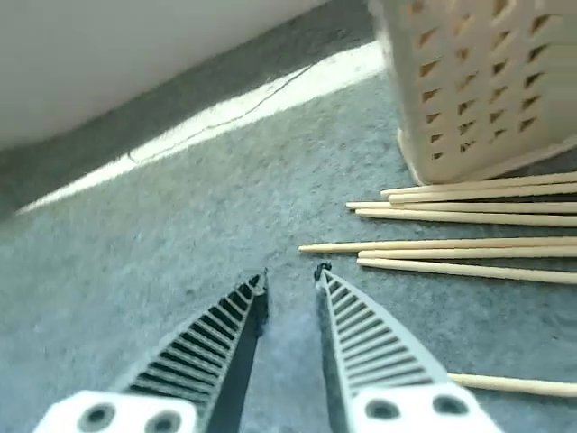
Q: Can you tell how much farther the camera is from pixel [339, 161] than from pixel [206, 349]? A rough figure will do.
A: Looks like 22cm.
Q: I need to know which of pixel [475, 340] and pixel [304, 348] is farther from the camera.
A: Pixel [304, 348] is more distant.
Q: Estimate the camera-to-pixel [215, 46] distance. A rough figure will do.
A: Roughly 47cm.
